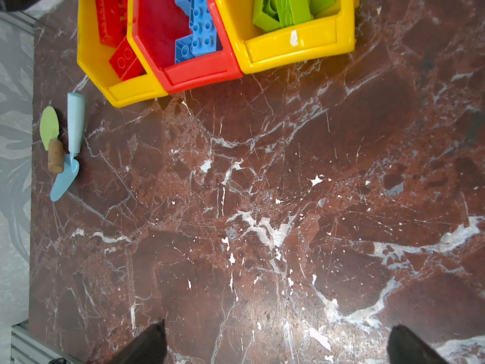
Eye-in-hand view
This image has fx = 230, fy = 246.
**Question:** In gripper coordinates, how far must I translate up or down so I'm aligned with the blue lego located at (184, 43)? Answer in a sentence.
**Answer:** The gripper's vertical error to the blue lego located at (184, 43), expressed in its own frame, is 13.0 centimetres up.

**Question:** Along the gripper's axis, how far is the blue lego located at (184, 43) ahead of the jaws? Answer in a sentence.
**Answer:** The approach depth from the fingertips to the blue lego located at (184, 43) is about 30.2 centimetres.

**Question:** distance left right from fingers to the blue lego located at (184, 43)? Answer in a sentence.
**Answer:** Laterally, the blue lego located at (184, 43) lies away from the gripper tips by 12.4 centimetres to the left.

